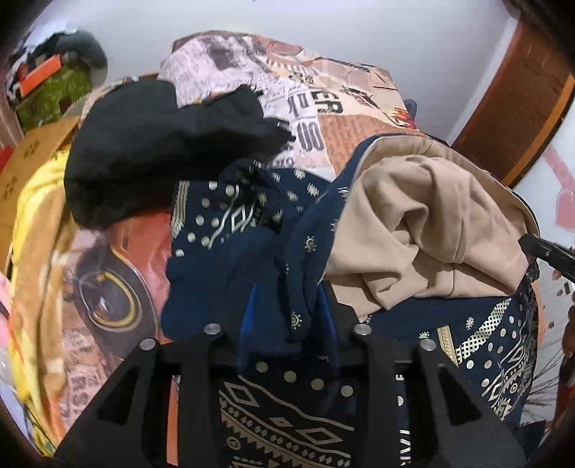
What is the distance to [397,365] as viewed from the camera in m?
0.061

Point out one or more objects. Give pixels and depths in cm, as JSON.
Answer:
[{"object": "black garment", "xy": [150, 151], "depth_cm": 15.9}, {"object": "newspaper-print bedsheet", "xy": [323, 90], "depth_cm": 30.3}]

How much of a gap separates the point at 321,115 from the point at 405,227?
21.6cm

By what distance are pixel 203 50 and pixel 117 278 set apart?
51.1 centimetres

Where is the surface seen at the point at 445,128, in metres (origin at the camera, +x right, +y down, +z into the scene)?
(1.540, -1.016, 1.593)

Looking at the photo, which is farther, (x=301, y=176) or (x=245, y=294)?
(x=301, y=176)

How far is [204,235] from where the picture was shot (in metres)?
0.189

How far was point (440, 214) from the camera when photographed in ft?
0.423

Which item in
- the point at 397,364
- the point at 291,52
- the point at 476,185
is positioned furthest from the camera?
the point at 291,52

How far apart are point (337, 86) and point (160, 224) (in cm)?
54.8

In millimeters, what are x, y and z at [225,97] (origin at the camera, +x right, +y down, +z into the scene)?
(-98, -209, 287)

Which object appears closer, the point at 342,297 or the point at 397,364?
the point at 397,364

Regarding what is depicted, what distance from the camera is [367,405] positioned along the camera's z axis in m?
0.043

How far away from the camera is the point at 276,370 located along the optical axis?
12.2 cm

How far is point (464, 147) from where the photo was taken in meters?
1.495

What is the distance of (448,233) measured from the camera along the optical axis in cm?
12.8

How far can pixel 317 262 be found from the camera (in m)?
0.111

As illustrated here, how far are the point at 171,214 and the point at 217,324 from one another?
0.160m
